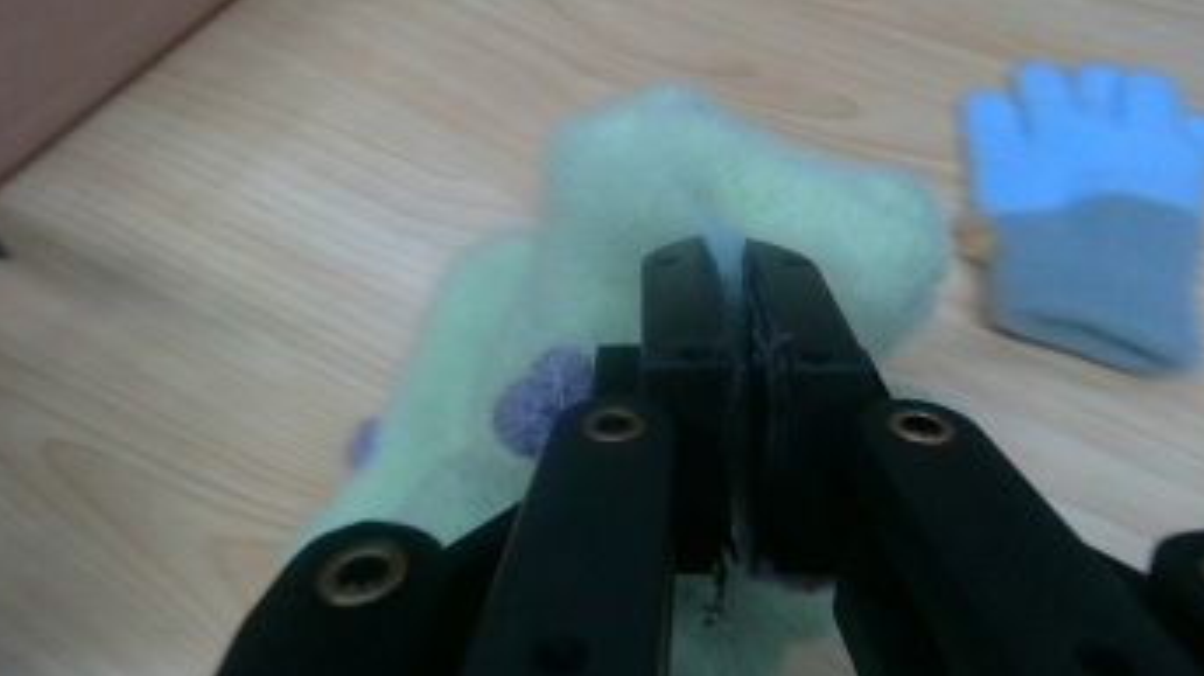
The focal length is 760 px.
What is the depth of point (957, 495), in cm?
6.1
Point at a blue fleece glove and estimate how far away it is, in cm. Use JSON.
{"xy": [1093, 155], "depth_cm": 25.4}
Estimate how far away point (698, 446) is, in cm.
7.7
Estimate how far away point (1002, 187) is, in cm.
25.0
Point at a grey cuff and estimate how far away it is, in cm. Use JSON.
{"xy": [1093, 264], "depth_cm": 22.4}
